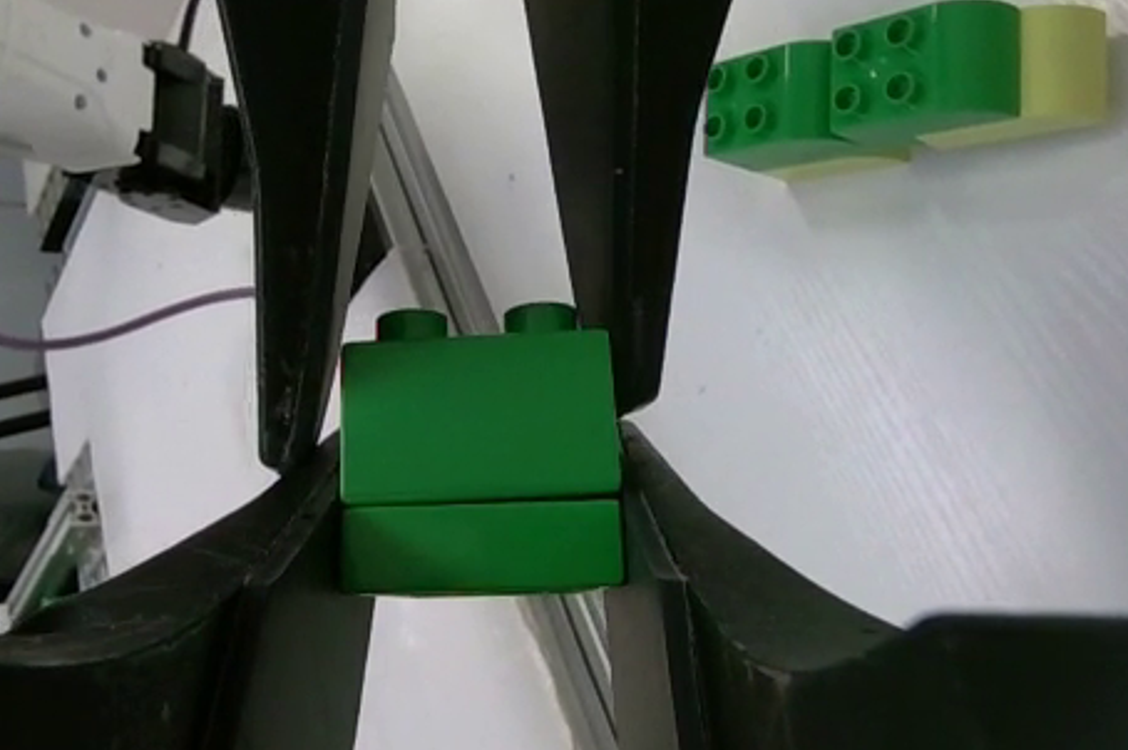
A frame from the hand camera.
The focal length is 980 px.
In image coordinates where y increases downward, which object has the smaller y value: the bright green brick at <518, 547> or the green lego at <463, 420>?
The green lego

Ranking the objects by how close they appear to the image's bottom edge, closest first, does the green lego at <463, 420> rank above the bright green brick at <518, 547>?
No

